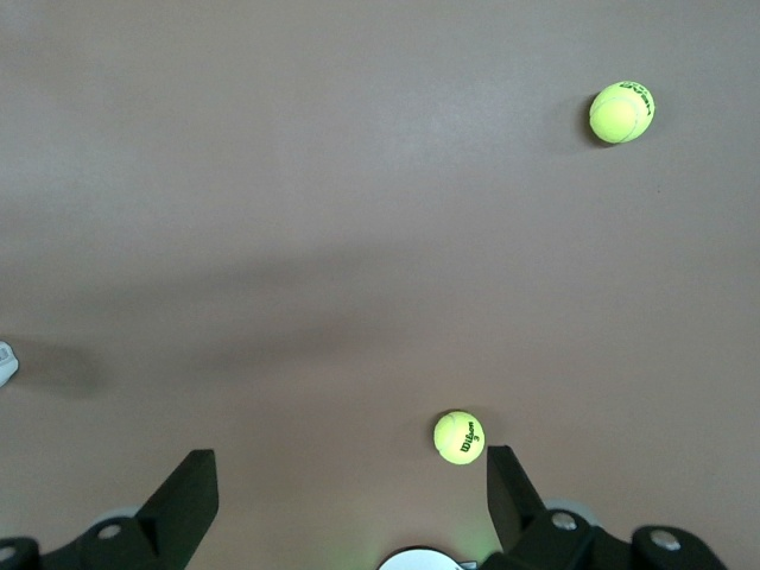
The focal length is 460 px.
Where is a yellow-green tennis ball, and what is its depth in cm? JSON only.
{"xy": [621, 113], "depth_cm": 51.0}
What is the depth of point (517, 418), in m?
0.66
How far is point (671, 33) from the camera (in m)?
0.54
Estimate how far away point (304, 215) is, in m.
0.60
